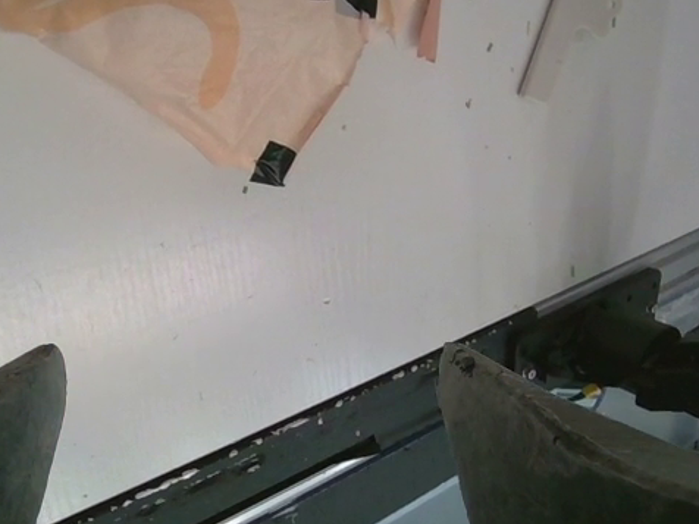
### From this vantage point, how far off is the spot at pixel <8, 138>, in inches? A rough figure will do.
I'd estimate 10 in.

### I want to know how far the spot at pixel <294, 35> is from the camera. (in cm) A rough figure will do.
26 cm or so.

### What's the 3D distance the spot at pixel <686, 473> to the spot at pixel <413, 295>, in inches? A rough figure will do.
Close to 14 in.

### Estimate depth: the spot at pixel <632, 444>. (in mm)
About 92 mm.

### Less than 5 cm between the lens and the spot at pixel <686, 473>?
No.

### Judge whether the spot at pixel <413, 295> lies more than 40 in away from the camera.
No.

